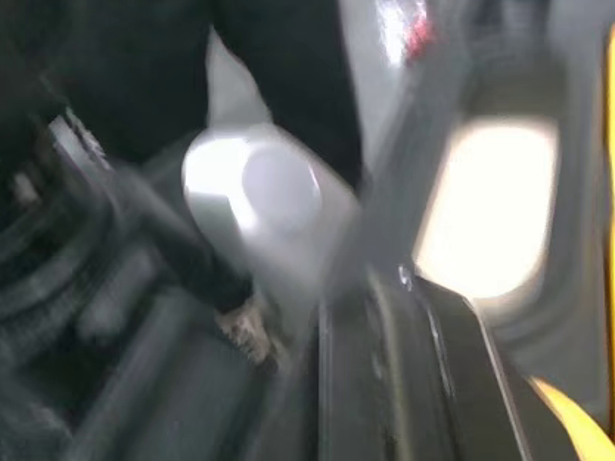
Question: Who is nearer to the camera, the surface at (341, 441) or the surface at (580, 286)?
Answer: the surface at (341, 441)

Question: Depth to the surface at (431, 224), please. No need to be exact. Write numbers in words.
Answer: fourteen centimetres

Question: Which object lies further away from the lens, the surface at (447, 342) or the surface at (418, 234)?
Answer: the surface at (418, 234)

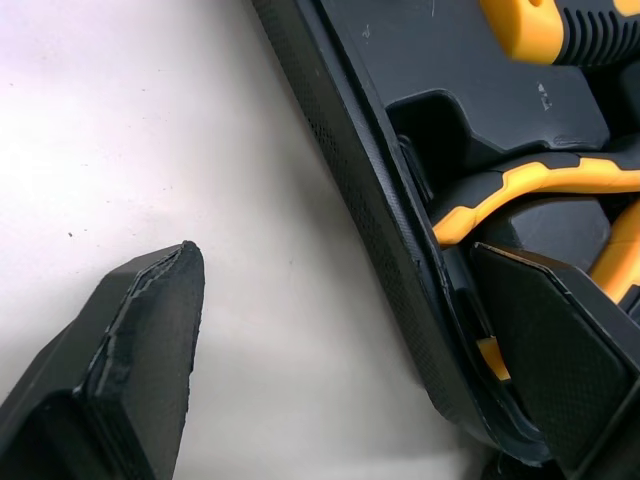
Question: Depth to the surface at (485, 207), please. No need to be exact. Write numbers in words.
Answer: ten centimetres

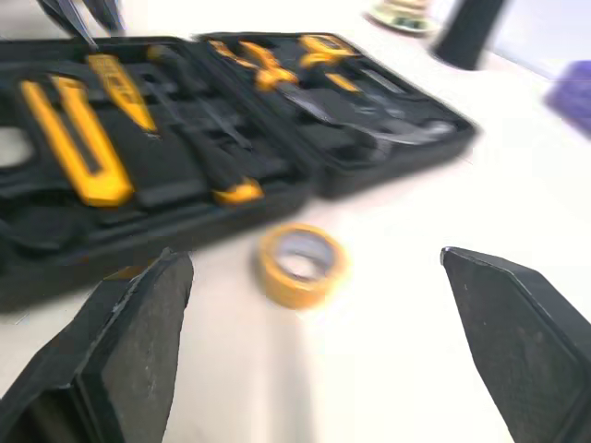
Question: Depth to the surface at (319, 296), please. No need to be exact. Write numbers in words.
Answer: eighteen centimetres

